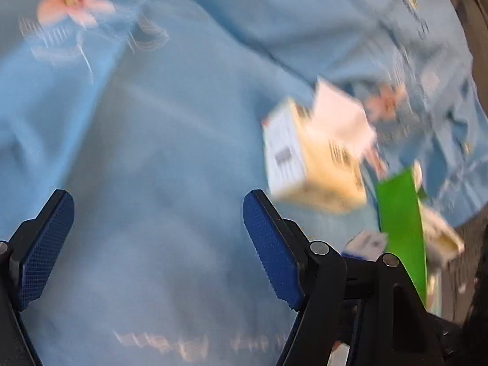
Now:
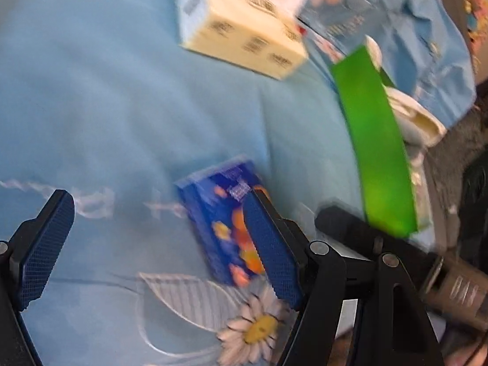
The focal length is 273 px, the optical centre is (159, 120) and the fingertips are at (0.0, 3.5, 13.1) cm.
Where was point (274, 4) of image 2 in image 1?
[350, 152]
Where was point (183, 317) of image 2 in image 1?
out of view
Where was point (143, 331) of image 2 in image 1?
out of view
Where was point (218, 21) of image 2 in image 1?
[308, 183]
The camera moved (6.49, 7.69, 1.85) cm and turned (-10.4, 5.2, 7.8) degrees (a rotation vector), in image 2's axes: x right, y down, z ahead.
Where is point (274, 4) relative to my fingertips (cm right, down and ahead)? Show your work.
Same point in image 1: (350, 152)
Lens distortion: too large to triangulate
Estimated depth ≈ 23.5 cm
Right of the camera ≈ 11.4 cm
Down from the camera ≈ -11.5 cm
From the fingertips = (right, down, depth) - fingertips = (11.4, -11.5, 23.5) - (0.0, 3.5, 13.1) = (11.4, -15.0, 10.4) cm
Between the fingers? no
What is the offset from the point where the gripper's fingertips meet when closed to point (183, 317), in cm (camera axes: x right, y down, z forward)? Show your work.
Same point in image 1: out of view, so can't triangulate
Estimated depth ≈ 13.1 cm
Right of the camera ≈ 1.4 cm
Down from the camera ≈ 11.7 cm
From the fingertips = (right, down, depth) - fingertips = (1.4, 11.7, 13.1) - (0.0, 3.5, 13.1) = (1.4, 8.2, 0.0) cm
Between the fingers? no
